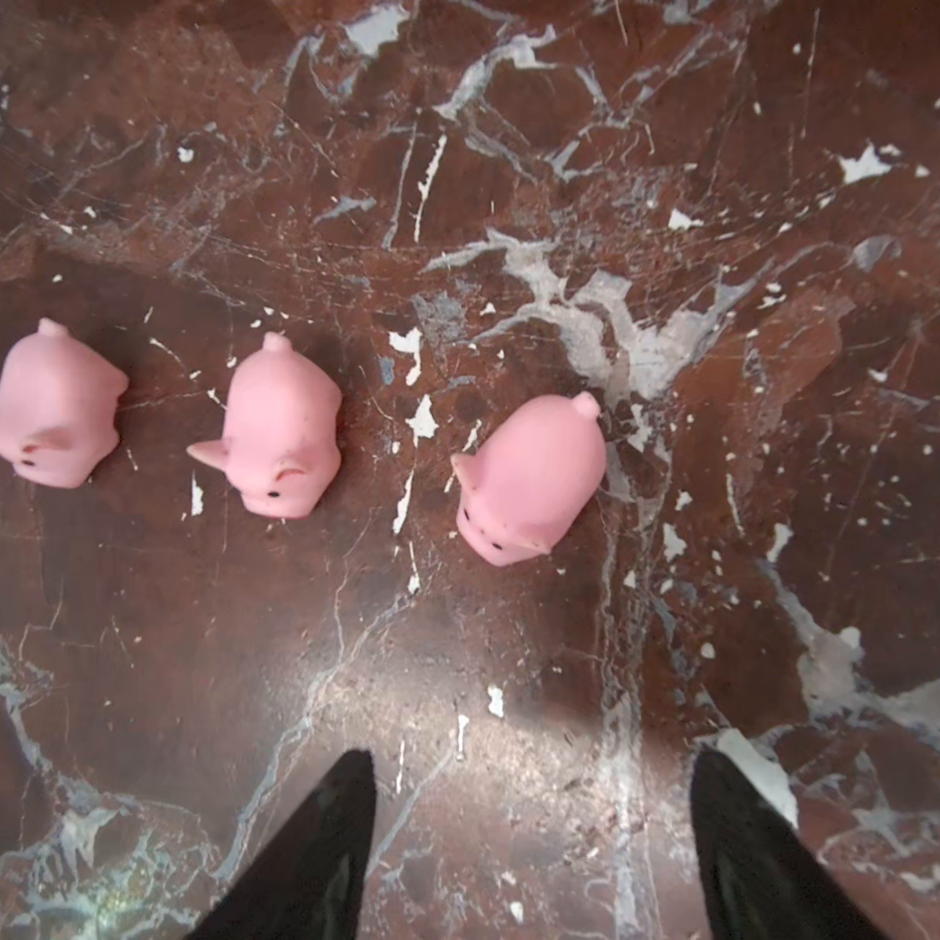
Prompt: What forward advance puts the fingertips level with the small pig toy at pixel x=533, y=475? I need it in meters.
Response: 0.058 meters

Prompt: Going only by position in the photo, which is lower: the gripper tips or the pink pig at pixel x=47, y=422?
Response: the gripper tips

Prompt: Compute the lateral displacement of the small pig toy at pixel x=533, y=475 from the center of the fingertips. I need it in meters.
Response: 0.003 meters right

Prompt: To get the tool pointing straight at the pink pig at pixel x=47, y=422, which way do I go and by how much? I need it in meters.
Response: 0.147 meters left, then 0.027 meters up

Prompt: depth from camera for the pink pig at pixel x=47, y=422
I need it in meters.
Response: 0.165 meters

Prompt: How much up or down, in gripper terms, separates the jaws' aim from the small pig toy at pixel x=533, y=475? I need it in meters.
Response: 0.027 meters up

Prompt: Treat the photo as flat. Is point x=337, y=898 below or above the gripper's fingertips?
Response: below

